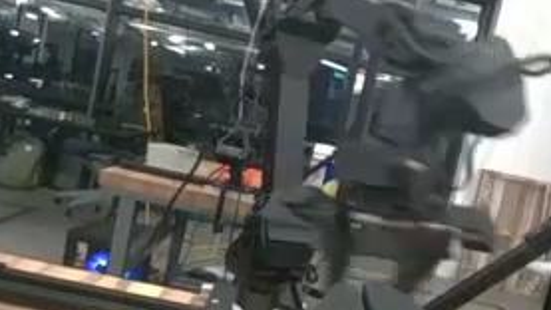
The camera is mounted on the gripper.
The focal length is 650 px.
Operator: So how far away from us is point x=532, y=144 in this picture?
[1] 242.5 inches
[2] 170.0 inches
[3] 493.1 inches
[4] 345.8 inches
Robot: [2]
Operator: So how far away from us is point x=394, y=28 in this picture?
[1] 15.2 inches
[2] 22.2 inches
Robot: [2]
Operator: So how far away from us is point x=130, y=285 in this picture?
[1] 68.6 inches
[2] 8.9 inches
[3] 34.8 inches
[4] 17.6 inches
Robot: [3]
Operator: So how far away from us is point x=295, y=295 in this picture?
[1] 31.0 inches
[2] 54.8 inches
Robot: [1]
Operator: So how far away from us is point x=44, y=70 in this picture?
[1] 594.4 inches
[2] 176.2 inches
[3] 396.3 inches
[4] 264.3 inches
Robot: [2]
